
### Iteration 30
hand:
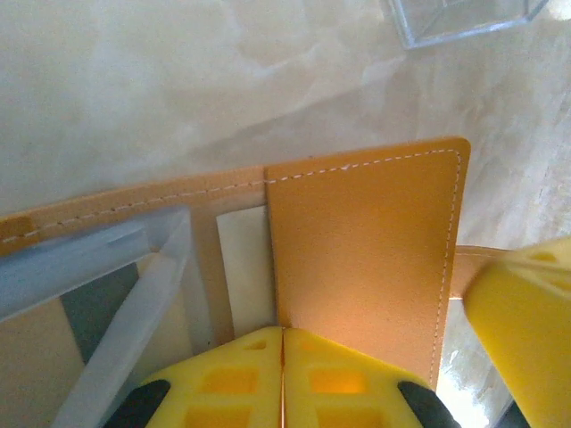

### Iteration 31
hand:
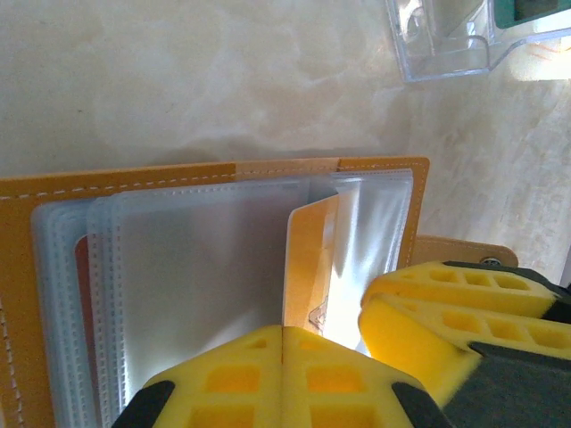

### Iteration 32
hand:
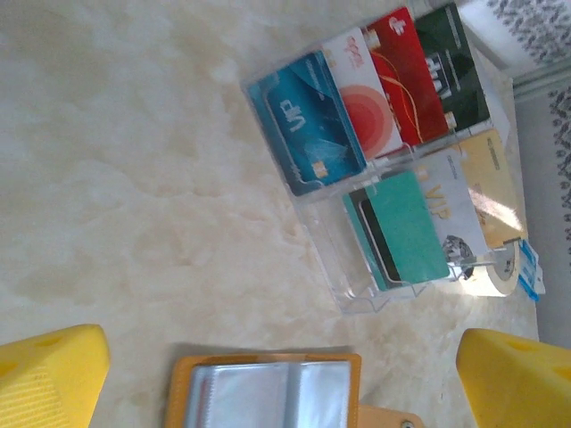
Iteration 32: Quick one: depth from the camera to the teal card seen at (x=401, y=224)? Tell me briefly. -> Its depth is about 26 centimeters.
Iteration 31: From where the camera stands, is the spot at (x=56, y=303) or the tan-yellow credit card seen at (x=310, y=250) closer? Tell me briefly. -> The spot at (x=56, y=303) is in front.

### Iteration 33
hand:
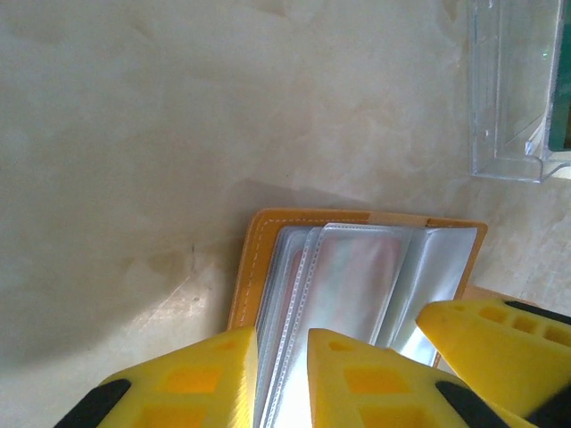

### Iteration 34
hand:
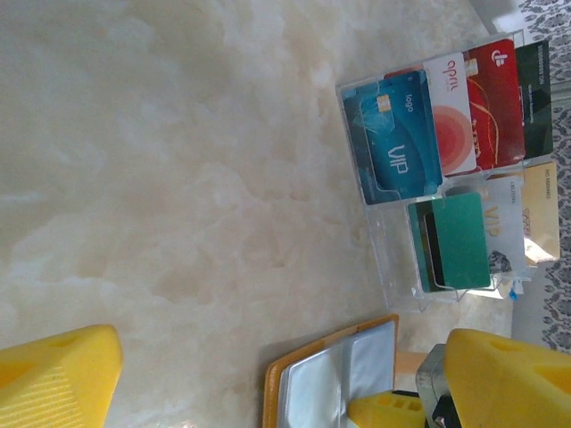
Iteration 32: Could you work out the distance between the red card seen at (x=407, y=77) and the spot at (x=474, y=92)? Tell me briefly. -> Around 5 centimeters, point to point.
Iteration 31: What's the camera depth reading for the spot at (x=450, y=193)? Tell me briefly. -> About 20 centimeters from the camera.
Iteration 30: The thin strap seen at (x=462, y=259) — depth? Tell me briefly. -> It's 10 centimeters away.
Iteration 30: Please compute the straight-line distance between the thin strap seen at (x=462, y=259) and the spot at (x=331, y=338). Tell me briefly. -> Just about 4 centimeters.
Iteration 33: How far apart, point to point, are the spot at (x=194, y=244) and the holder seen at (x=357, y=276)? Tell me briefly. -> About 7 centimeters apart.
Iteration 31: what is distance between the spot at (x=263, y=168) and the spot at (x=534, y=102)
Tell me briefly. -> Best guess: 25 centimeters.
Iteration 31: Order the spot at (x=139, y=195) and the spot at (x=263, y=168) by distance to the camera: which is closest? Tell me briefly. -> The spot at (x=139, y=195) is closer.
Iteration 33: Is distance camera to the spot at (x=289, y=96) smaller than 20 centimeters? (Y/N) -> Y.
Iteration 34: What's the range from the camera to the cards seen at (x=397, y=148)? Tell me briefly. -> Depth: 26 centimeters.
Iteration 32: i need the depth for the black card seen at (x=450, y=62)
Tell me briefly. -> Estimated at 24 centimeters.
